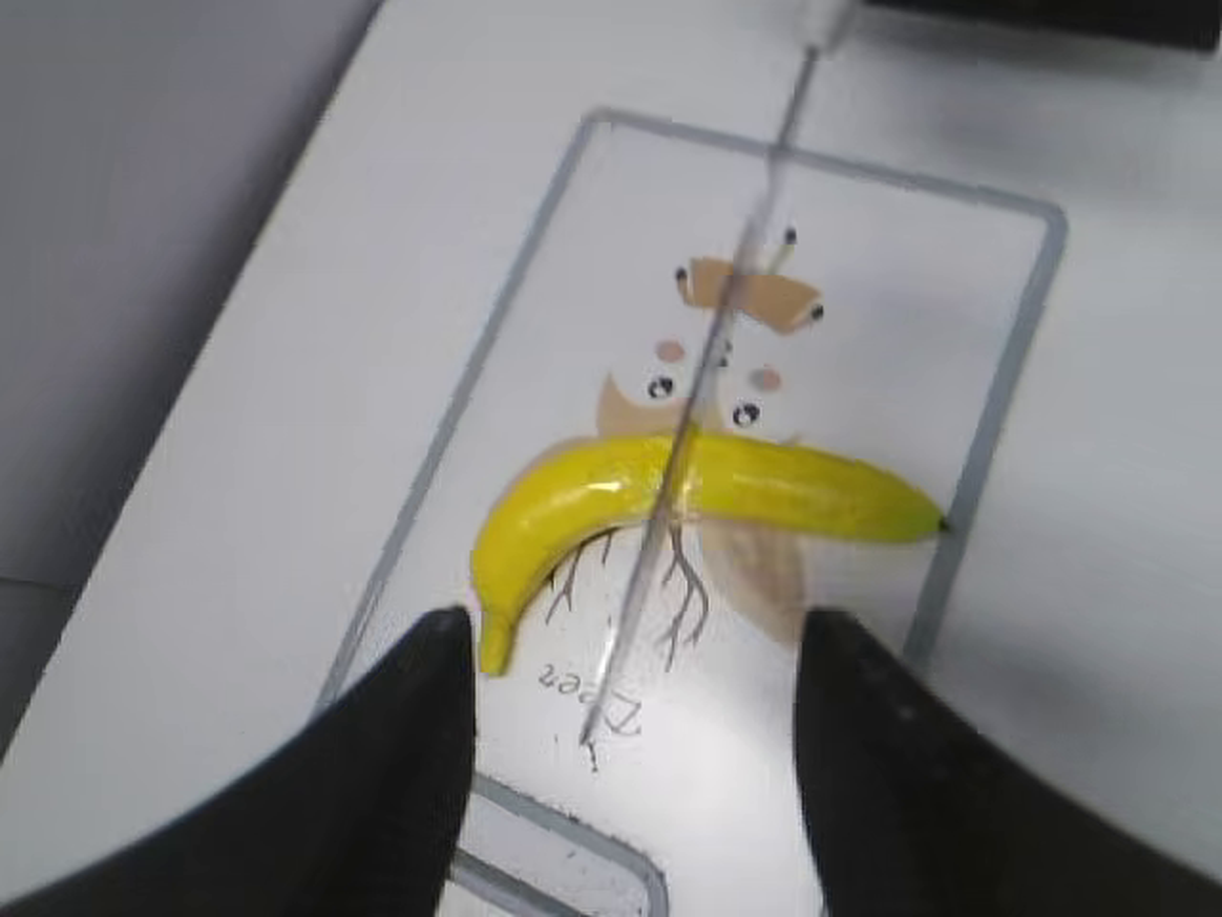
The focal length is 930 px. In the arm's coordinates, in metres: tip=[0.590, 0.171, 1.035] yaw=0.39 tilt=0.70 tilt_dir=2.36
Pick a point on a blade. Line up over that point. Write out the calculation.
Blade: at (694, 421)
Spot straight below the gripper: (835, 697)
Offset right in the picture ≈ -0.052 m
Offset up in the picture ≈ 0.111 m
Picture right, in the arm's axes = (cos(yaw), sin(yaw)) = (cos(0.39), sin(0.39)) = (0.925, 0.380)
Picture up, in the arm's axes = (-sin(yaw), cos(yaw)) = (-0.380, 0.925)
Move = offset right × picture right + offset up × picture up = -0.052 × (0.925, 0.380) + 0.111 × (-0.380, 0.925) = (-0.090, 0.083) m
New position = tip + move = (0.590, 0.171) + (-0.090, 0.083) = (0.500, 0.254) m
Length of the move = √((-0.090)² + 0.083²) = 0.122 m
Lined up to begin with (within 0.02 m)? 0.122 ≥ 0.02, so no
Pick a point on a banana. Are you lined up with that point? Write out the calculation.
Banana: at (592, 488)
Spot straight below the gripper: (835, 697)
Offset right in the picture ≈ -0.086 m
Offset up in the picture ≈ 0.078 m
Picture right, in the arm's axes = (cos(yaw), sin(yaw)) = (cos(0.39), sin(0.39)) = (0.925, 0.380)
Picture up, in the arm's axes = (-sin(yaw), cos(yaw)) = (-0.380, 0.925)
Move = offset right × picture right + offset up × picture up = -0.086 × (0.925, 0.380) + 0.078 × (-0.380, 0.925) = (-0.109, 0.039) m
New position = tip + move = (0.590, 0.171) + (-0.109, 0.039) = (0.481, 0.210) m
Length of the move = √((-0.109)² + 0.039²) = 0.116 m
Lined up (within 0.02 m)? 0.116 ≥ 0.02, so no
